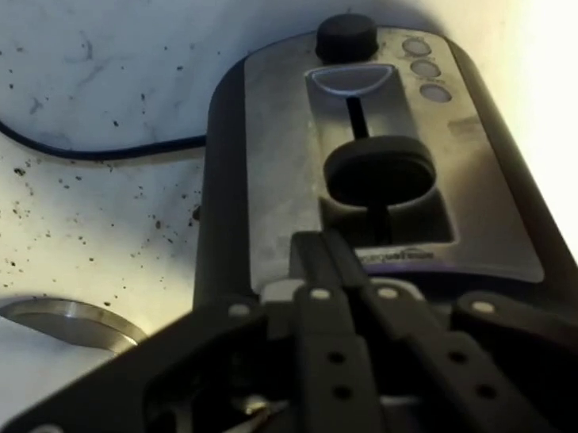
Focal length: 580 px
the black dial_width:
3 cm.
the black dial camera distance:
27 cm.
